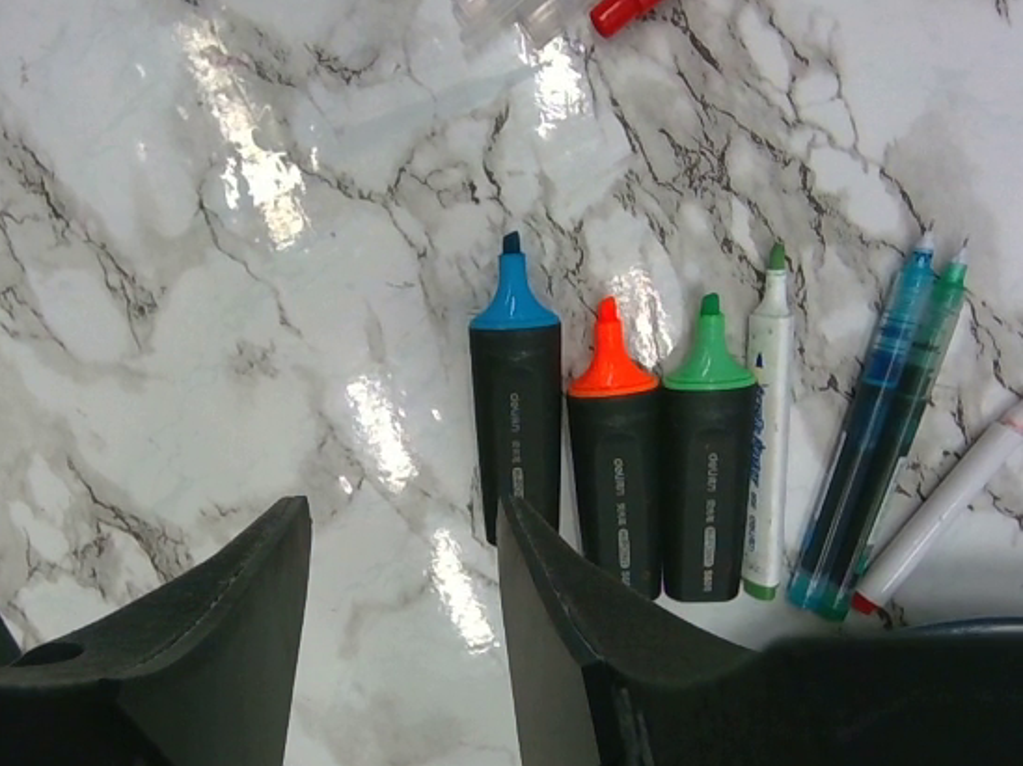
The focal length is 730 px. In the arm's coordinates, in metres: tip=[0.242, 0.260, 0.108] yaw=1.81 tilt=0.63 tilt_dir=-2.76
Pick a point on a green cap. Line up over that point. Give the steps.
Green cap: pixel (710, 368)
Where the gripper would land: (441, 406)
Gap right in the picture: about 0.080 m
Gap up in the picture: about 0.016 m
Picture right, in the arm's axes = (cos(yaw), sin(yaw)) = (cos(1.81), sin(1.81)) = (-0.237, 0.972)
Picture up, in the arm's axes = (-sin(yaw), cos(yaw)) = (-0.972, -0.237)
Move = gap right * picture right + gap up * picture up = 0.080 * (-0.237, 0.972) + 0.016 * (-0.972, -0.237) = (-0.035, 0.074) m
Goal = tip + move = (0.242, 0.260) + (-0.035, 0.074) = (0.207, 0.334) m
Length of the move = sqrt((-0.035)^2 + 0.074^2) = 0.082 m
Lined up already (within 0.02 m)? 0.082 >= 0.02, so no
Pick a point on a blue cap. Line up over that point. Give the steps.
Blue cap: pixel (515, 310)
Where the gripper would land: (441, 406)
Gap right in the picture: about 0.024 m
Gap up in the picture: about 0.033 m
Picture right, in the arm's axes = (cos(yaw), sin(yaw)) = (cos(1.81), sin(1.81)) = (-0.237, 0.972)
Picture up, in the arm's axes = (-sin(yaw), cos(yaw)) = (-0.972, -0.237)
Move = gap right * picture right + gap up * picture up = 0.024 * (-0.237, 0.972) + 0.033 * (-0.972, -0.237) = (-0.038, 0.016) m
Goal = tip + move = (0.242, 0.260) + (-0.038, 0.016) = (0.204, 0.276) m
Length of the move = sqrt((-0.038)^2 + 0.016^2) = 0.041 m
Lined up already (within 0.02 m)? 0.041 >= 0.02, so no
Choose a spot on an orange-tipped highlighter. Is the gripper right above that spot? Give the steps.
Orange-tipped highlighter: pixel (615, 396)
Where the gripper would land: (441, 406)
Gap right in the picture: about 0.054 m
Gap up in the picture: about 0.009 m
Picture right, in the arm's axes = (cos(yaw), sin(yaw)) = (cos(1.81), sin(1.81)) = (-0.237, 0.972)
Picture up, in the arm's axes = (-sin(yaw), cos(yaw)) = (-0.972, -0.237)
Move = gap right * picture right + gap up * picture up = 0.054 * (-0.237, 0.972) + 0.009 * (-0.972, -0.237) = (-0.022, 0.050) m
Goal = tip + move = (0.242, 0.260) + (-0.022, 0.050) = (0.220, 0.310) m
Length of the move = sqrt((-0.022)^2 + 0.050^2) = 0.055 m
Lined up (within 0.02 m)? 0.055 >= 0.02, so no
